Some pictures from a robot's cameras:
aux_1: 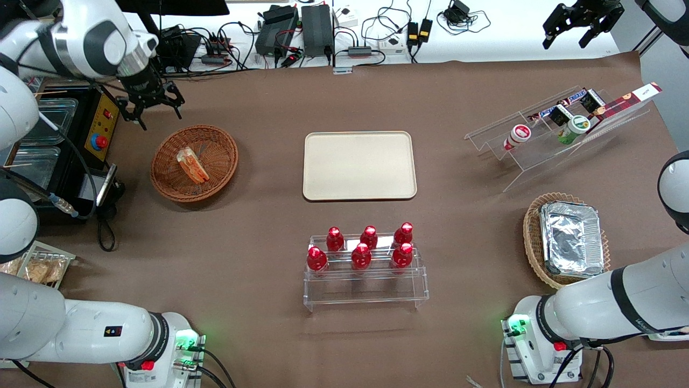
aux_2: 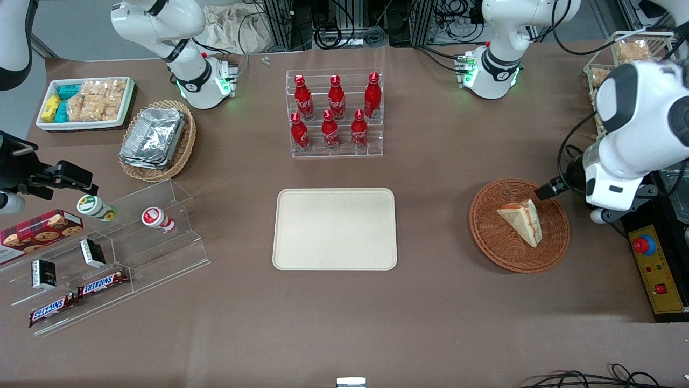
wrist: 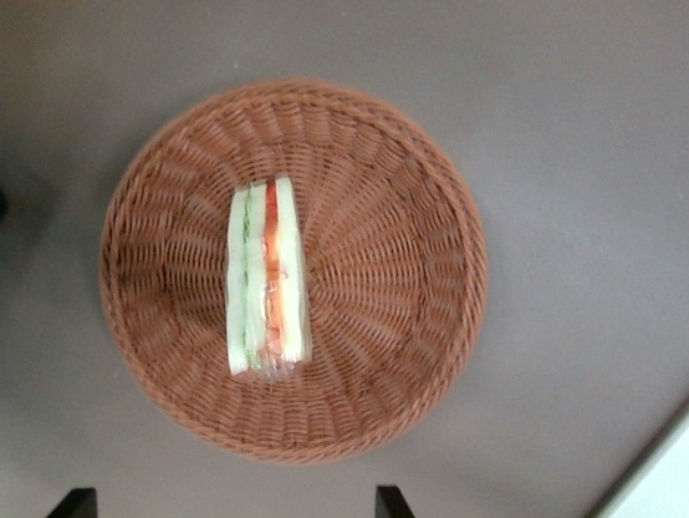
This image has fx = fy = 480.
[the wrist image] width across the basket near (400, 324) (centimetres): 28.8
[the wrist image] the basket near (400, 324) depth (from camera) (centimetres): 40.9
